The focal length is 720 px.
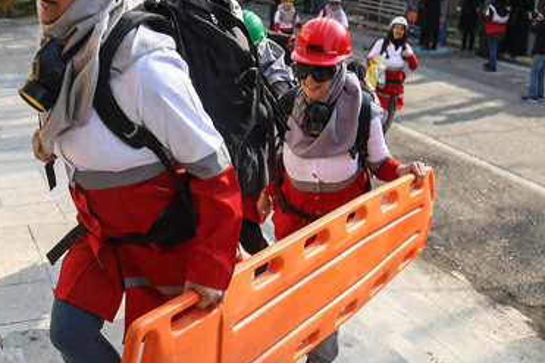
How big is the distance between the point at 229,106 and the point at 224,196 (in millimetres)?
416

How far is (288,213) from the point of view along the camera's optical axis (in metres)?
4.07

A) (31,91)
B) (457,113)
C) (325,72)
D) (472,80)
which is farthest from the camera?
(472,80)

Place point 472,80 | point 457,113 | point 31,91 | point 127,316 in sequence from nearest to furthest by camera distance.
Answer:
point 31,91 → point 127,316 → point 457,113 → point 472,80

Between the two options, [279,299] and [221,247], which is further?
[279,299]

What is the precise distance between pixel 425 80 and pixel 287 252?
1228 cm

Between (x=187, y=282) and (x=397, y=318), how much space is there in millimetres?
3162

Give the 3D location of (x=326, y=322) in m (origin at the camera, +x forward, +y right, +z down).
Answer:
(3.27, 0.25, 0.64)

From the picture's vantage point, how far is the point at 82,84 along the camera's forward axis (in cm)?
223

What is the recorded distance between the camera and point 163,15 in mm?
2526

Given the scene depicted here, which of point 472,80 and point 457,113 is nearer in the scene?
point 457,113

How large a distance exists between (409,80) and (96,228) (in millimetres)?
12550

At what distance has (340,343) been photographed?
4.58 m

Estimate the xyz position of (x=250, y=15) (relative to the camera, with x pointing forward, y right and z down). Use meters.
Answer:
(5.38, -0.17, -1.24)

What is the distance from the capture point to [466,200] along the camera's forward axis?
797 cm

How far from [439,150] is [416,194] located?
596cm

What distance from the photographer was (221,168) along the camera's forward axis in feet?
7.61

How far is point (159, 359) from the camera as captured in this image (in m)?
2.15

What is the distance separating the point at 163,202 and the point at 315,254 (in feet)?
2.68

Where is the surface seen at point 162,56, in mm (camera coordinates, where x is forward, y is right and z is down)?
(2286, -353, -399)

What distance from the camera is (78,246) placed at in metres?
2.68

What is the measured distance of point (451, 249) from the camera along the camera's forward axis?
6.70 meters

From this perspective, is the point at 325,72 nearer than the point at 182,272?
No
